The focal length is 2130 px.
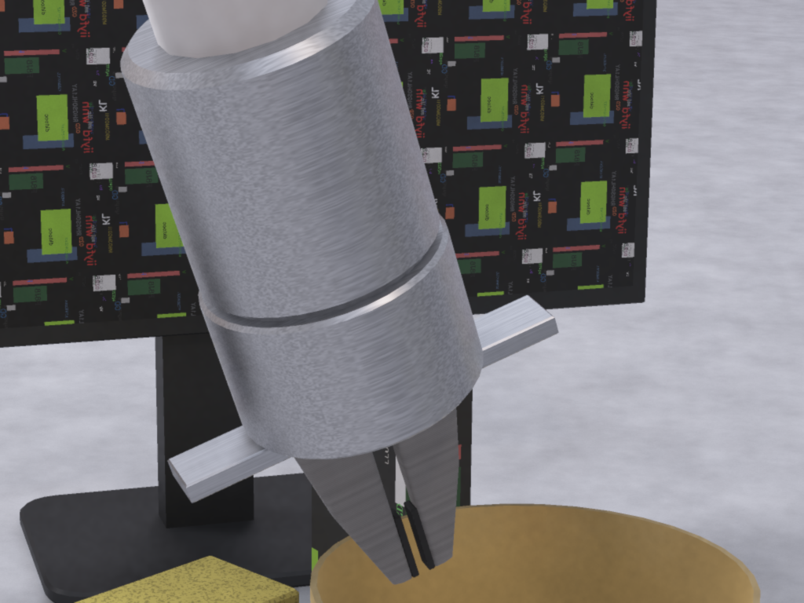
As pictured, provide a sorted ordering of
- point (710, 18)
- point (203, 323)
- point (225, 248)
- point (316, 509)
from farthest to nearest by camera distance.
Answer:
point (710, 18), point (203, 323), point (316, 509), point (225, 248)

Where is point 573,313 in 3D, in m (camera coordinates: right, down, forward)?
(0.148, 0.011, 1.841)

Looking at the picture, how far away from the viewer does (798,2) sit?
160.94 inches

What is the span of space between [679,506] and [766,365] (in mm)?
344

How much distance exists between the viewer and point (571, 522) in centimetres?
104.3

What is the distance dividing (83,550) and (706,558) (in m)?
0.427

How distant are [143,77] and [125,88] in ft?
2.325

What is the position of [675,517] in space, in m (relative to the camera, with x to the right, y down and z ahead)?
(0.174, 0.138, 1.357)

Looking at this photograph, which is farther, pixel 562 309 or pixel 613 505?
pixel 562 309

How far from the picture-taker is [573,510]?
1.041 meters

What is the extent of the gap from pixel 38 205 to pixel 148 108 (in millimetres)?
713

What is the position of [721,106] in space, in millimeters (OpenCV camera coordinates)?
(435, -266, 2906)

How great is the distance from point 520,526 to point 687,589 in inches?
3.49

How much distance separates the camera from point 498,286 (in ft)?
4.317

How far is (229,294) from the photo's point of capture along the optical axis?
0.543 m

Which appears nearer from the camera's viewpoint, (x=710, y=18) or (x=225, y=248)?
(x=225, y=248)

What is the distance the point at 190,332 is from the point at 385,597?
0.295m

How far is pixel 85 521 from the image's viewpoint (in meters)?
1.313

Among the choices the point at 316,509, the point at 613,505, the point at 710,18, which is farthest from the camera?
the point at 710,18

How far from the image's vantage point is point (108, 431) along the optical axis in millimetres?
1516

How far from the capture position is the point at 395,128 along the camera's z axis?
0.533 meters

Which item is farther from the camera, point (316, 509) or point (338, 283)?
point (316, 509)

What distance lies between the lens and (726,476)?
4.704 feet
